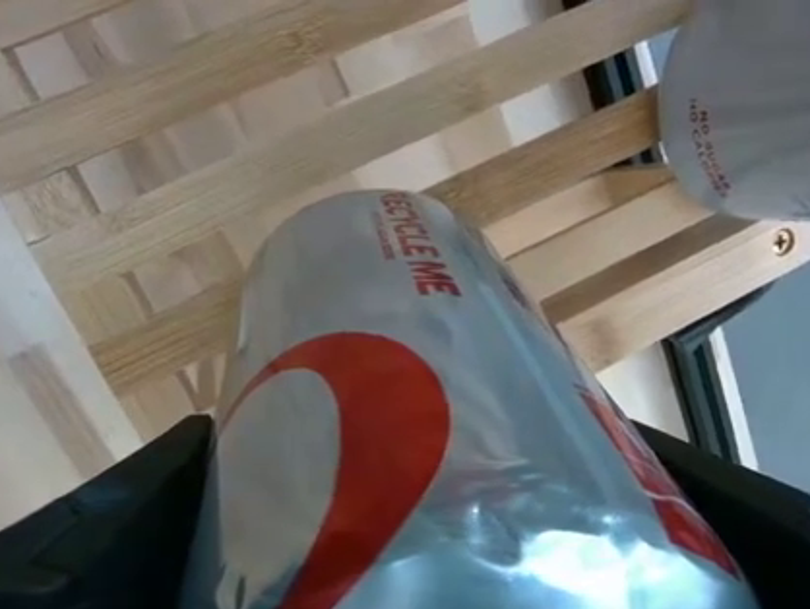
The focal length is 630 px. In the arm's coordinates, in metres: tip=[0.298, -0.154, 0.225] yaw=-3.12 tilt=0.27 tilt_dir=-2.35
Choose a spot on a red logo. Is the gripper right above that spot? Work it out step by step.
Red logo: pixel (396, 388)
Spot straight below the gripper: (433, 450)
Error right in the image ≈ -0.014 m
Error up in the image ≈ 0.018 m
Image right, in the arm's axes = (cos(yaw), sin(yaw)) = (cos(-3.12), sin(-3.12)) = (-1.000, -0.022)
Image up, in the arm's axes = (-sin(yaw), cos(yaw)) = (0.022, -1.000)
Move = error right × image right + error up × image up = -0.014 × (-1.000, -0.022) + 0.018 × (0.022, -1.000) = (0.014, -0.018) m
Goal = tip + move = (0.298, -0.154) + (0.014, -0.018) = (0.312, -0.172) m
Distance to move = √(0.014² + (-0.018)²) = 0.023 m
Lined up (within 0.02 m)? 0.023 ≥ 0.02, so no
